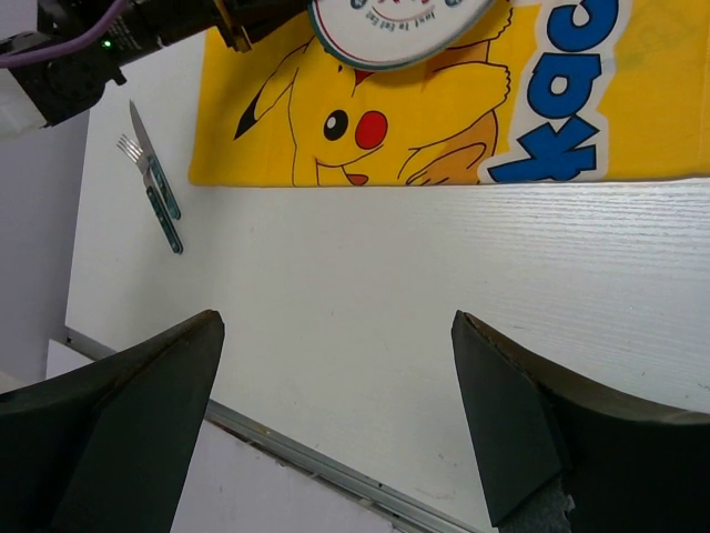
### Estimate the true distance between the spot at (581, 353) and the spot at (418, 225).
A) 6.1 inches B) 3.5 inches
A

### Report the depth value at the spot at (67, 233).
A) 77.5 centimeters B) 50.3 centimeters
A

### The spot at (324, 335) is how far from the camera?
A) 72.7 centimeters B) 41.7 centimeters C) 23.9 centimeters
B

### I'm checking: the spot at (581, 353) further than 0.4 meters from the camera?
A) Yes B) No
B

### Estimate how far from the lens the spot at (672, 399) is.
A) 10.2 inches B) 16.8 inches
A

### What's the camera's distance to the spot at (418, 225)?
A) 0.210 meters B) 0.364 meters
B

